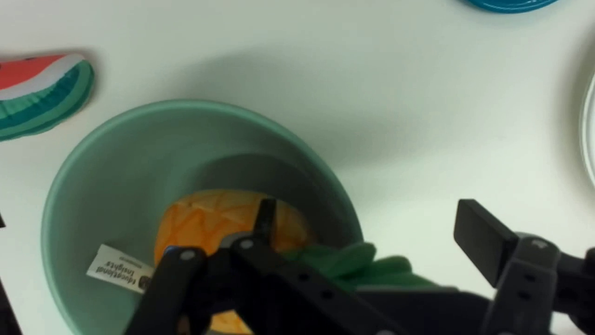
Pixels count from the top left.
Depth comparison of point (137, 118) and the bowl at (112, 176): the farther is the bowl at (112, 176).
